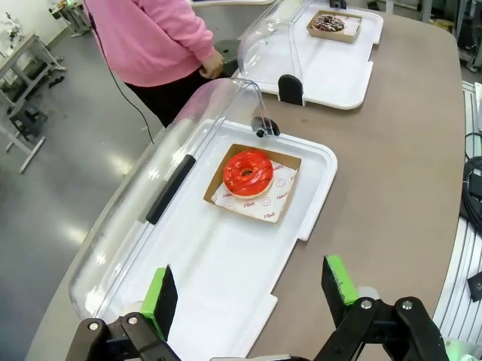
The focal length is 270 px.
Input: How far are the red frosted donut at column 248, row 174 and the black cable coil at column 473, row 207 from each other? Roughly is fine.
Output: Approximately 0.55 meters
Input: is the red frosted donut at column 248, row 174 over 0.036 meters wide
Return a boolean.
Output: True
